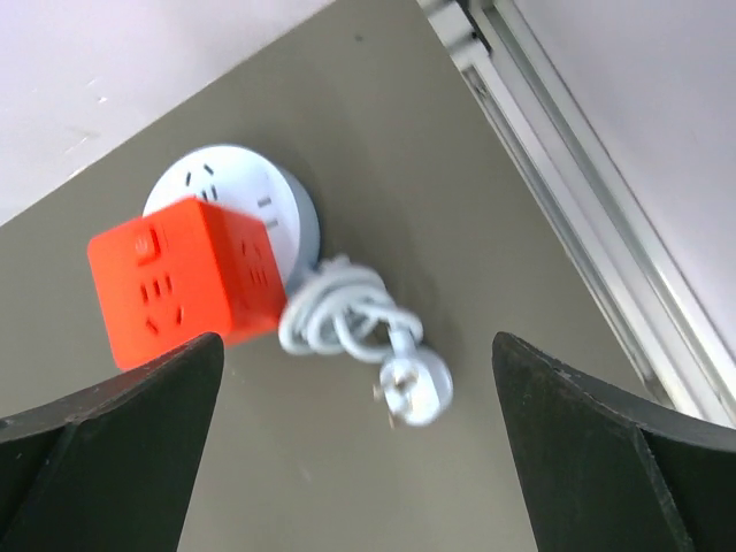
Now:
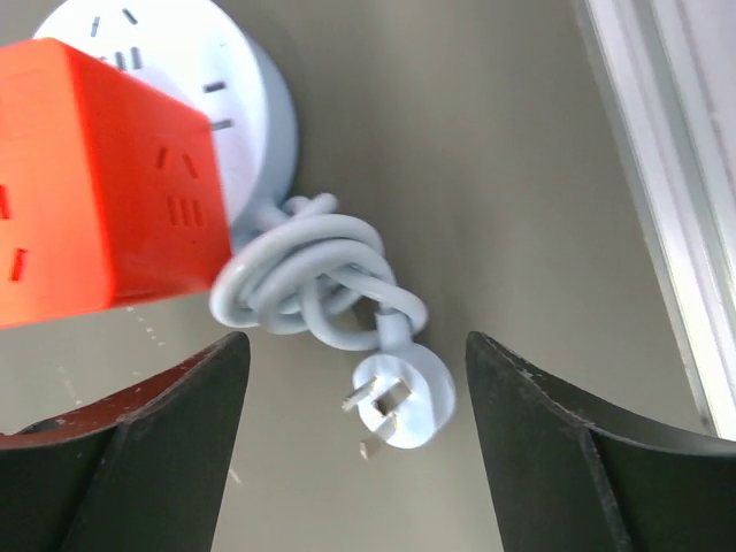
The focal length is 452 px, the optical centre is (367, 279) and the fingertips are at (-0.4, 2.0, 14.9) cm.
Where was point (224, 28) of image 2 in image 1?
[265, 165]
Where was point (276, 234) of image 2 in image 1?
[314, 283]
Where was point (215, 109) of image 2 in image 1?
[267, 216]
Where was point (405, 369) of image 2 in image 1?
[414, 367]
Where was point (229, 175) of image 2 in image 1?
[279, 253]
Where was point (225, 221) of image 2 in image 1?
[281, 281]
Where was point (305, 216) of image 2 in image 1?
[331, 270]
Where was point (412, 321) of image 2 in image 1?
[413, 333]
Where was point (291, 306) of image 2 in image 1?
[330, 332]
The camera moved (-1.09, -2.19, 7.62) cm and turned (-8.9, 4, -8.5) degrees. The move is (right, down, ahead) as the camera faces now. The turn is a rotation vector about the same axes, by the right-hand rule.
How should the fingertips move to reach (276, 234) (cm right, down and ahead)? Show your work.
In image 1: (314, 283)
Lens distortion: small
Corrected for the turn = (314, 283) rotated by (8.9, -4, 8.5) degrees = (286, 202)
Disparity in y = 202 − 234 = -32 px
Pixels from centre = 202 − 279 = -77 px
Depth = (focal length × move down − pixels from centre × move ahead) / disparity = (452 × (-2.19) − (-77) × 7.62) / (-32) = (-989.88 − (-586.74)) / (-32) = -403.14 / (-32) = 12.6 cm
Right of the camera = (x − centre x) × depth / focal length = (276 − 367) × 12.6 / 452 = -2.5 cm
Down from the camera = (y − centre y) × depth / focal length = (234 − 279) × 12.6 / 452 = -1.3 cm
Offset = (right, down, depth) − fingertips = (-2.5, -1.3, 12.6) − (-0.4, 2.0, 14.9) = (-2.1, -3.3, -2.3) cm
If I closed now, would that point be between the fingertips? no
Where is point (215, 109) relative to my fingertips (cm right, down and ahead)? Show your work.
In image 1: (267, 216)
Lens distortion: small
Corrected for the turn = (267, 216) rotated by (8.9, -4, 8.5) degrees = (245, 123)
Disparity in x = 245 − 215 = 30 px
Pixels from centre = 245 − 367 = -122 px
Depth = (focal length × move right − pixels from centre × move ahead) / disparity = (452 × (-1.09) − (-122) × 7.62) / 30 = (-492.68 − (-929.64)) / 30 = 436.96 / 30 = 14.6 cm
Right of the camera = (x − centre x) × depth / focal length = (215 − 367) × 14.6 / 452 = -4.9 cm
Down from the camera = (y − centre y) × depth / focal length = (109 − 279) × 14.6 / 452 = -5.5 cm
Offset = (right, down, depth) − fingertips = (-4.9, -5.5, 14.6) − (-0.4, 2.0, 14.9) = (-4.5, -7.5, -0.3) cm
If I closed now, would that point be between the fingertips? no
